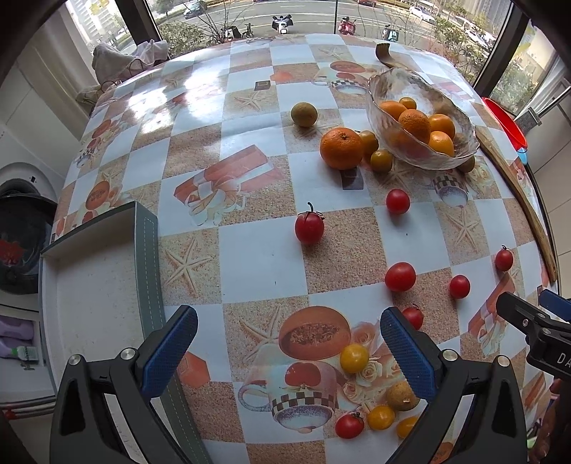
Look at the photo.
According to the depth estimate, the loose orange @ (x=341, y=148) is 16 centimeters from the camera.
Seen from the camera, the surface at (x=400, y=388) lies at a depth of 12 centimeters.
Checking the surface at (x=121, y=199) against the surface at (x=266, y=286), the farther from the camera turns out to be the surface at (x=121, y=199).
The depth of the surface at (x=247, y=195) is 19 centimeters.
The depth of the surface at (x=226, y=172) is 19 centimeters.
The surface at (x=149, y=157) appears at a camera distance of 21 centimeters.
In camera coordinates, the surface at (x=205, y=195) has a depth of 19 centimeters.
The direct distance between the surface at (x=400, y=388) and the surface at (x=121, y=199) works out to 32 centimeters.
